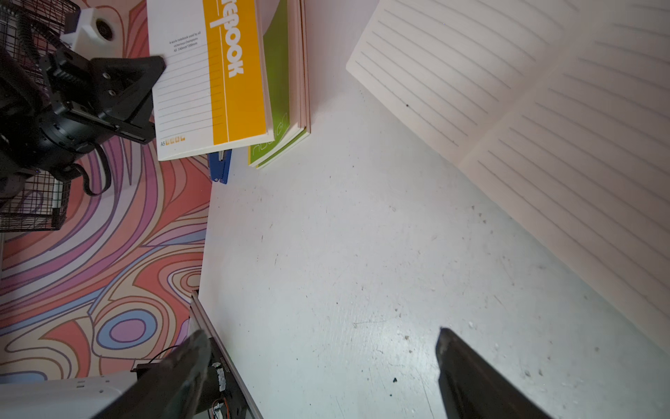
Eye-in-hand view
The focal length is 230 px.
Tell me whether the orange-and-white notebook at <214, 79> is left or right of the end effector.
Left
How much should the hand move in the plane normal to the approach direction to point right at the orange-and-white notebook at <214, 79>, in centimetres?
Left 12.2cm; up 9.2cm
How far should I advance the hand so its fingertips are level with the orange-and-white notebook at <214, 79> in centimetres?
Approximately 22.3cm
